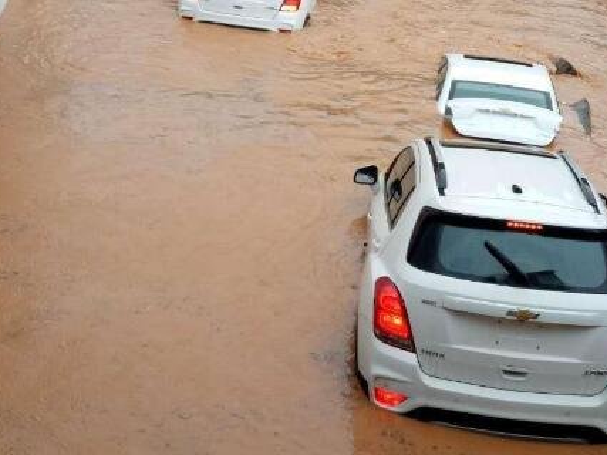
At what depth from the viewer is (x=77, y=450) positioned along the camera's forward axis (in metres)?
7.42

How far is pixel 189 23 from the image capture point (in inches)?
740

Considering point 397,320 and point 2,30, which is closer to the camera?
point 397,320

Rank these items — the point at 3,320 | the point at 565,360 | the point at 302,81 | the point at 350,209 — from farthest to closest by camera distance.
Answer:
the point at 302,81 → the point at 350,209 → the point at 3,320 → the point at 565,360

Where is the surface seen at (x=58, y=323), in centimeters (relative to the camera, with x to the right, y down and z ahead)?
(-182, 72, 898)

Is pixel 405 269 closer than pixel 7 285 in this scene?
Yes

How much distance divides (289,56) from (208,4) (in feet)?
5.93

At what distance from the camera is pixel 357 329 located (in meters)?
8.33

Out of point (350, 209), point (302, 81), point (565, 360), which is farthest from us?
point (302, 81)

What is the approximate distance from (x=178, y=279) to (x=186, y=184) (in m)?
2.44

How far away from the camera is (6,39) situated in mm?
17127

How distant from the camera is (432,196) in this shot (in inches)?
301

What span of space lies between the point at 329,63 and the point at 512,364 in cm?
1096

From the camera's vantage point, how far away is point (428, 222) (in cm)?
743

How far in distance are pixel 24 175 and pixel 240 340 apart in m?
4.01

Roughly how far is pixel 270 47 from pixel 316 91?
214 centimetres

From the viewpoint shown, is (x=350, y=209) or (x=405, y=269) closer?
(x=405, y=269)

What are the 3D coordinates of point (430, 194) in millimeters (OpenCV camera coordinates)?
(814, -215, 7735)

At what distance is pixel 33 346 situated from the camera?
340 inches

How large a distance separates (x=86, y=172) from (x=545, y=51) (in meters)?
9.90

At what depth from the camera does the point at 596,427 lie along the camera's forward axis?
290 inches

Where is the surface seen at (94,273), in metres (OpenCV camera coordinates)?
(-1.72, 0.38, 9.91)

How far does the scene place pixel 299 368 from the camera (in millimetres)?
8649
